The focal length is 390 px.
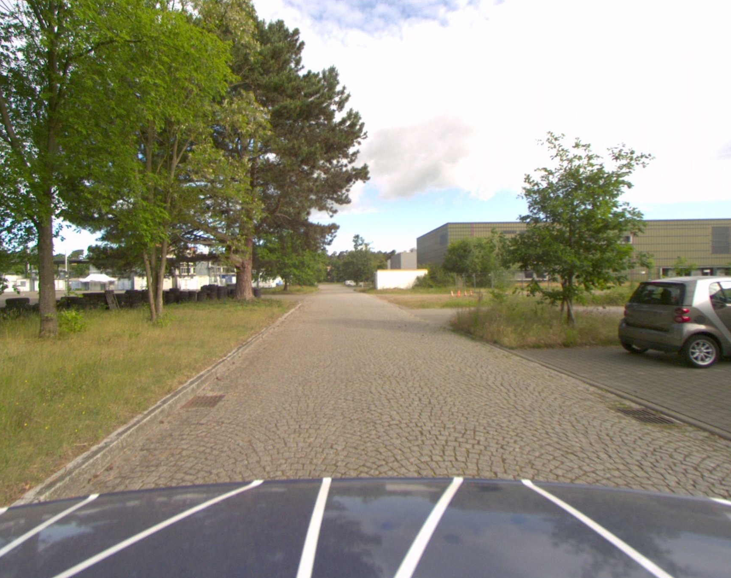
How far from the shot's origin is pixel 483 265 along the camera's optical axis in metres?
47.8

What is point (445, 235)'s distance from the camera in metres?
65.3

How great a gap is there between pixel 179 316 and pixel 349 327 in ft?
21.9

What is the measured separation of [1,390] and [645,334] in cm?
1042

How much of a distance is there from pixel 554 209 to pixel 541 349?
360cm

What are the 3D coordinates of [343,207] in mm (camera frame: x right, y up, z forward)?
(-1530, 5139, 24408)

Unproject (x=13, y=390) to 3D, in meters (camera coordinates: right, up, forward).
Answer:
(-4.64, -1.33, 4.67)

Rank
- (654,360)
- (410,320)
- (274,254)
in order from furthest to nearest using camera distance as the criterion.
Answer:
(274,254), (410,320), (654,360)

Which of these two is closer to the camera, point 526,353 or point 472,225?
point 526,353

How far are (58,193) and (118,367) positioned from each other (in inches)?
179

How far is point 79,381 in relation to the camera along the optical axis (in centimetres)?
518

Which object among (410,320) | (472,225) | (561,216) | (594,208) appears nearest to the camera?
(561,216)

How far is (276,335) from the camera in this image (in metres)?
12.3

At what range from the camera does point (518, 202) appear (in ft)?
40.8

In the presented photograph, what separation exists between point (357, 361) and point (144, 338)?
5190 millimetres

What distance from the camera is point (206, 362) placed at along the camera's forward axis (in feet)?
23.8

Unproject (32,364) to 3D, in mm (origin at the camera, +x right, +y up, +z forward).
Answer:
(-5536, -1254, 5914)

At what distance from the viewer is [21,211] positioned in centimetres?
690

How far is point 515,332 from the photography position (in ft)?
35.5

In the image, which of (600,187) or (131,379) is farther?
(600,187)

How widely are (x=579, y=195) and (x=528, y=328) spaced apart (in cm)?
389

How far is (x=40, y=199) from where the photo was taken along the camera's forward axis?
23.6 feet

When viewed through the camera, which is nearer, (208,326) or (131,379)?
(131,379)
